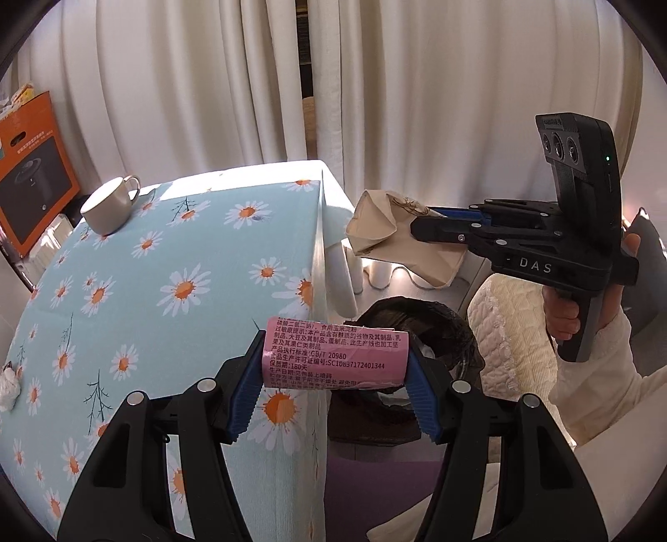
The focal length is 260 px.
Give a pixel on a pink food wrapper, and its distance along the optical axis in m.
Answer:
(336, 352), 0.103 m

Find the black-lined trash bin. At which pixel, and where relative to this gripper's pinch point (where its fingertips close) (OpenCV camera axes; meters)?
(421,329), offset (0.206, 0.100, 0.429)

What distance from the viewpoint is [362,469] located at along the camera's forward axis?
313mm

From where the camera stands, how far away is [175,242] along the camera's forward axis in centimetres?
28.6

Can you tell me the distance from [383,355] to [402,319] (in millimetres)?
480

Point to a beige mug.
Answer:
(111, 204)

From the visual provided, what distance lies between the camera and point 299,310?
21.4cm

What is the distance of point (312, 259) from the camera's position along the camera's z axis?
0.26 meters

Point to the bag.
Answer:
[388, 234]

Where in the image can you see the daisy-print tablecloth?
[167, 267]

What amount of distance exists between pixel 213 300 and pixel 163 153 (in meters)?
0.77

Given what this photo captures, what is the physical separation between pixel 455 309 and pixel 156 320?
3.603 feet

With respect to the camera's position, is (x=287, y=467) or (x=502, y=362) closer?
(x=287, y=467)

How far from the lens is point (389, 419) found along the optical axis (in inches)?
15.64

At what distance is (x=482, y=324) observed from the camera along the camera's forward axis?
70.3 centimetres

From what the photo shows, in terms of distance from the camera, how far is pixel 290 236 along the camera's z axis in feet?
0.91

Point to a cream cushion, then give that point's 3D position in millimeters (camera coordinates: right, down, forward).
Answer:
(509, 325), at (486, 149, 574)

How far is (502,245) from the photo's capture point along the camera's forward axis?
124 mm

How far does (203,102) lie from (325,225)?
0.55 m

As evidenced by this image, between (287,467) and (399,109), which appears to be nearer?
(287,467)

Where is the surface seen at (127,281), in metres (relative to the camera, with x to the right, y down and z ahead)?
(-0.254, 0.013, 0.244)

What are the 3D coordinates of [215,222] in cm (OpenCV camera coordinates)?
(-15.2, -6.3, 30.7)

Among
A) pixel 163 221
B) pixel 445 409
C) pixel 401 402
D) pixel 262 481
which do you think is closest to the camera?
pixel 445 409
